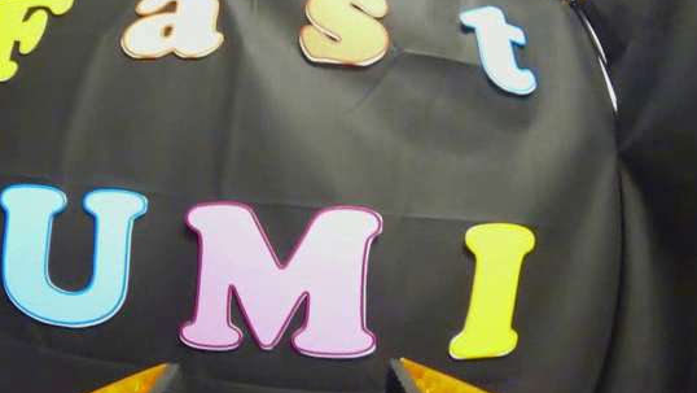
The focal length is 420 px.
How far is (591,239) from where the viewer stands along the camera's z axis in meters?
0.855

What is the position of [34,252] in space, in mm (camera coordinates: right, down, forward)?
(-589, 123, 638)

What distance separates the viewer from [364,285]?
74.7cm

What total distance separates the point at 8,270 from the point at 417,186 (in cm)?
83.0

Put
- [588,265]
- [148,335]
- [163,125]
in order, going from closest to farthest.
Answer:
[148,335]
[163,125]
[588,265]

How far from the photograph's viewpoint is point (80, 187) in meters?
0.689

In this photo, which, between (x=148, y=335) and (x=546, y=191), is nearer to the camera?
(x=148, y=335)

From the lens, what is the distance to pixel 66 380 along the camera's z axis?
60.1 cm

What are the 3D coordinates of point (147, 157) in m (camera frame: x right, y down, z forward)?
(-0.375, -0.085, 0.731)

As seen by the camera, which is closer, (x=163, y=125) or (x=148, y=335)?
(x=148, y=335)

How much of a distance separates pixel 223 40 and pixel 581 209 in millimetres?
890

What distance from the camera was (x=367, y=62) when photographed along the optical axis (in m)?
0.854

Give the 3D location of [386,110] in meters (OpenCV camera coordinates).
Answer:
(0.080, -0.196, 0.839)

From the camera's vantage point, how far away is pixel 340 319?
72.5cm

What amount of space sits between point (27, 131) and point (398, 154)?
2.512ft

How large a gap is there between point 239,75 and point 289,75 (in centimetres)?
10.2

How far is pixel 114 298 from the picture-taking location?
66.2 centimetres

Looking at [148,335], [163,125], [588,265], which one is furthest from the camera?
[588,265]

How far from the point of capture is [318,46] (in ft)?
2.770

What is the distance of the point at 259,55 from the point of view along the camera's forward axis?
81.4 cm

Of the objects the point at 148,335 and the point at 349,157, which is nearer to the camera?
the point at 148,335

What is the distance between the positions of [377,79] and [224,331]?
2.089 ft

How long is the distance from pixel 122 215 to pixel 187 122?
23.9 centimetres
